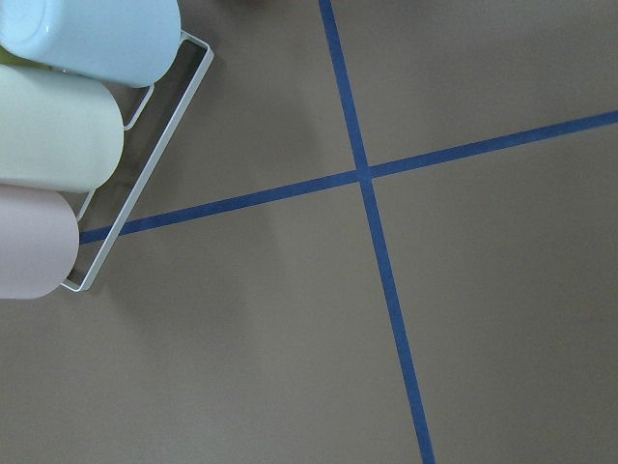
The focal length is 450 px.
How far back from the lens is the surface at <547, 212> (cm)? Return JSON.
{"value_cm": 35.9}
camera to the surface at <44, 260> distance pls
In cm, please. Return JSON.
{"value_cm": 26.2}
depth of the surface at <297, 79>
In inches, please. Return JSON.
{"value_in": 14.6}
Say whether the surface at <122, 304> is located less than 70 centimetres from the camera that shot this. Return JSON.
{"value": true}
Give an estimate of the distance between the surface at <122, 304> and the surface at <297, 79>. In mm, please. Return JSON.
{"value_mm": 237}
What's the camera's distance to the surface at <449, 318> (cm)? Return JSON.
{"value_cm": 36.1}
